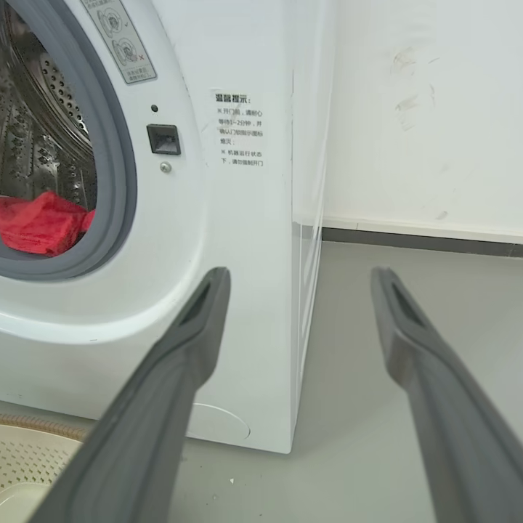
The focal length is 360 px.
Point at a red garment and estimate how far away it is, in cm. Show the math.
Location: (40, 224)
Opposite edges: (40, 195), (47, 255)
Span in the image = √((47 - 40)² + (255 - 195)²) = 60 px
Real span ≈ 6.9 cm
Depth = focal length · real span / span in the image = 360 · 6.9 / 60 = 41.4 cm
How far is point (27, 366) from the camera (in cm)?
48.4
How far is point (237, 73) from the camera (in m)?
0.22
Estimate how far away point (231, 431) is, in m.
0.51
